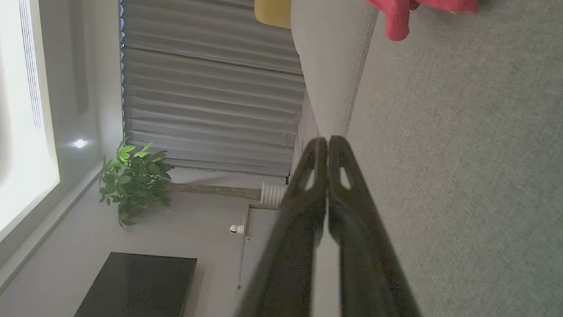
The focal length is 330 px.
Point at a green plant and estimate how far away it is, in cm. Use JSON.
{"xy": [134, 173], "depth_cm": 315.2}
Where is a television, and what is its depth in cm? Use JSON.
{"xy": [131, 307], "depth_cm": 234.2}
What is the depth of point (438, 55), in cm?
22.8
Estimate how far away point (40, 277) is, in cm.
251.6
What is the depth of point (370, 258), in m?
0.06
